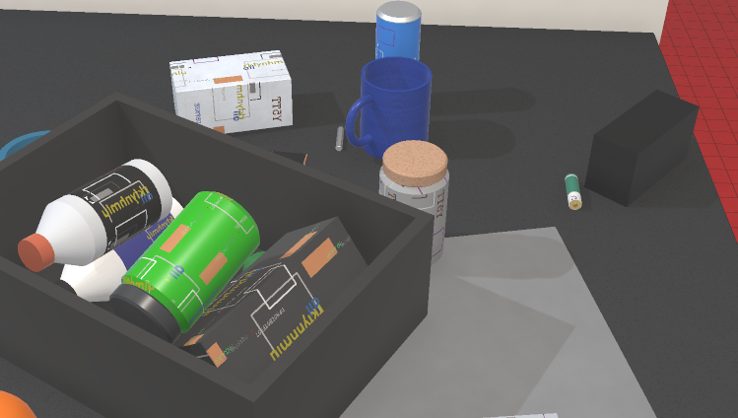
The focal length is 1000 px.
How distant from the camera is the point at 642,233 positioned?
3.480ft

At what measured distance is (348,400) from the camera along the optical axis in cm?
85.5

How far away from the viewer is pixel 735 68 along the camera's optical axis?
9.129 ft

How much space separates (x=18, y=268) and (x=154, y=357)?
0.506 ft

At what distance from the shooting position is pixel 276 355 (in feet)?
2.674

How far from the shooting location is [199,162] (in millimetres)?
1004

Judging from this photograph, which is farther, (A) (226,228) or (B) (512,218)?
(B) (512,218)

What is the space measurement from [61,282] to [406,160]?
0.338 meters

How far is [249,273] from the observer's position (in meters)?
0.881

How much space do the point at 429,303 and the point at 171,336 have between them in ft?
0.922

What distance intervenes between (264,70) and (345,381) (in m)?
0.483

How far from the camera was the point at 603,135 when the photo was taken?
1.082 m

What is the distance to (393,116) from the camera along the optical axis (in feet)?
3.687

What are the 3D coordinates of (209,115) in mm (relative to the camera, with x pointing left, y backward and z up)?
(188, -1178, 110)

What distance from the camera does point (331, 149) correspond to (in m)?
1.177

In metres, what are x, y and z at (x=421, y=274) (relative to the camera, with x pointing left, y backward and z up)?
(-0.047, -0.902, -0.059)

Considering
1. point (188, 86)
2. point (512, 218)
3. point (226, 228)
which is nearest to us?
point (226, 228)

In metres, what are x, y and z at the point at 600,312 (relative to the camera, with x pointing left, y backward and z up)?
(-0.223, -0.961, -0.099)

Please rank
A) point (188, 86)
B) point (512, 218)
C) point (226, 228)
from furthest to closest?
point (188, 86), point (512, 218), point (226, 228)

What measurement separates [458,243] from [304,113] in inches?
12.02

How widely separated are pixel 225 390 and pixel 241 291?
136 mm

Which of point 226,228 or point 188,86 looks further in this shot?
point 188,86

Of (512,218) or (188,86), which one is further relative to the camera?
(188,86)
